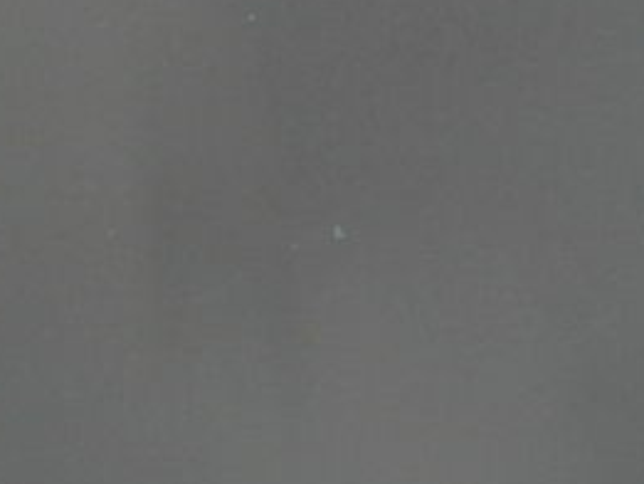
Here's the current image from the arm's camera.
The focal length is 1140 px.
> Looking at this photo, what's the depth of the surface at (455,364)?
0.280m
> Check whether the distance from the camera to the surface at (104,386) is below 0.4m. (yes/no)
yes
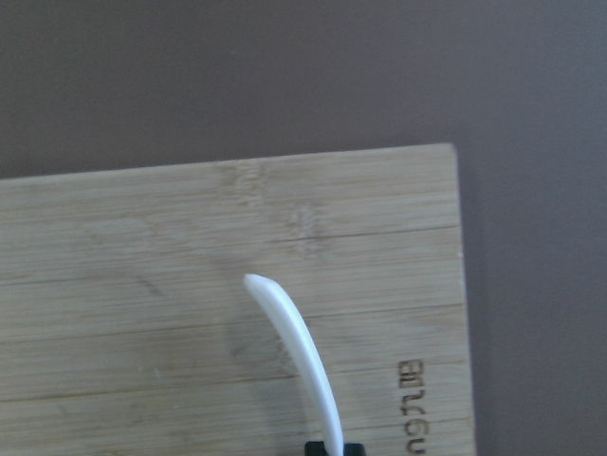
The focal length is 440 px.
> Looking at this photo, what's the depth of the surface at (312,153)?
0.174m
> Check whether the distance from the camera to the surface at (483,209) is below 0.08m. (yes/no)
no
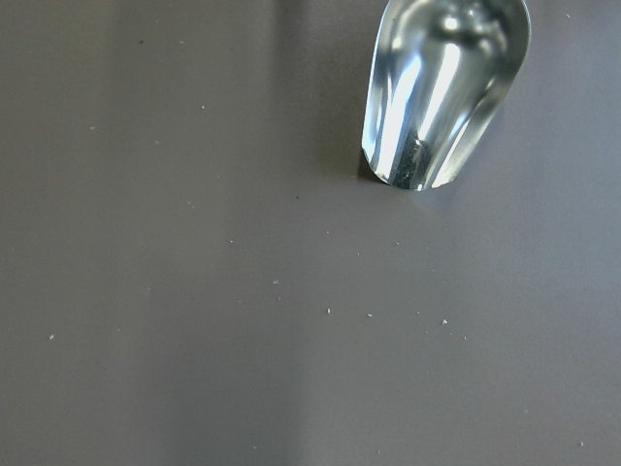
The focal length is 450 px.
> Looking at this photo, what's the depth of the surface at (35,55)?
0.328m
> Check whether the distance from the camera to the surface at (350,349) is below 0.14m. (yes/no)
no
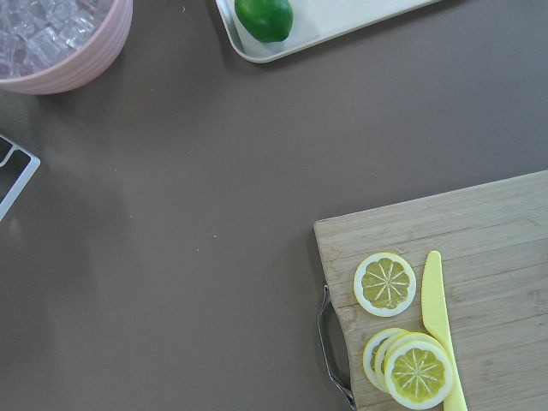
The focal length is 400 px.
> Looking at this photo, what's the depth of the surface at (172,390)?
0.377m
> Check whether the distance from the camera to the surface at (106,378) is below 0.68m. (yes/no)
yes
